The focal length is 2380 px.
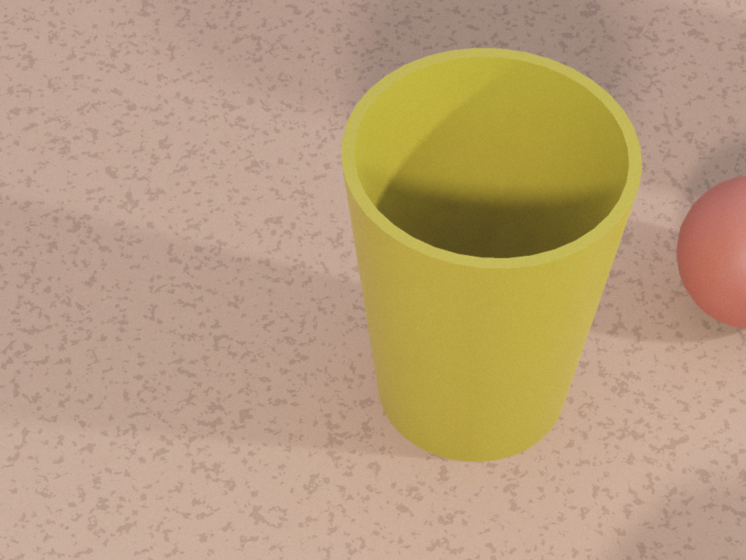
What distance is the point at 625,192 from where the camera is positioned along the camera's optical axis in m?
0.541

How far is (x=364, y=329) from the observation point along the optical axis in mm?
626

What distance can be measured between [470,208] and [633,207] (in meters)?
0.073

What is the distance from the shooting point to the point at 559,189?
58.6 centimetres

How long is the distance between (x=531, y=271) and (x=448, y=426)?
2.80 inches

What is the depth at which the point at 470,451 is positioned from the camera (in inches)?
23.41

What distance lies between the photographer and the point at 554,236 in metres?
0.596

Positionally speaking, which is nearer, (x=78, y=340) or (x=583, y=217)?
(x=583, y=217)

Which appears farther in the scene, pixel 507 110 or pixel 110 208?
pixel 110 208

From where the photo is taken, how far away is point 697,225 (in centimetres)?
60.9

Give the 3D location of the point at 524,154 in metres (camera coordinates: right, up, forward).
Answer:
(0.037, 0.031, 0.586)

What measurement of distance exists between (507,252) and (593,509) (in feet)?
0.228

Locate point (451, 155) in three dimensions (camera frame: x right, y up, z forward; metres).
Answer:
(0.019, 0.031, 0.588)

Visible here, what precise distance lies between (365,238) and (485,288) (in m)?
0.032

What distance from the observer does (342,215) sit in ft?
2.138

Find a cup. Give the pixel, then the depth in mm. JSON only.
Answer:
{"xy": [486, 194], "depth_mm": 598}

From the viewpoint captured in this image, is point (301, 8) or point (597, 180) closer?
point (597, 180)

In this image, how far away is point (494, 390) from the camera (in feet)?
1.870
